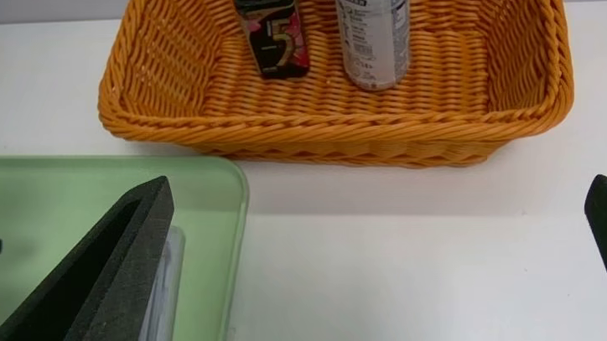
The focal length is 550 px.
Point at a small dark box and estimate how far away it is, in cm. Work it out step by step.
Location: (270, 18)
Endpoints: (244, 25), (299, 15)
Apparent span = √((299 − 244)² + (25 − 15)²) = 56 px
Real span ≈ 4.0 cm
Depth = focal length × real span / apparent span = 550 × 4.0 / 56 = 39.3 cm
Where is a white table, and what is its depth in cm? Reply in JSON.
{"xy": [461, 313], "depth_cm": 34.3}
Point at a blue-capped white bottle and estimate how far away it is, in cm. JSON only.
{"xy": [369, 12], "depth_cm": 34.7}
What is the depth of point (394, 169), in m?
0.399
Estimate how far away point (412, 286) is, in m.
0.356
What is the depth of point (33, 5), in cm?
51.2
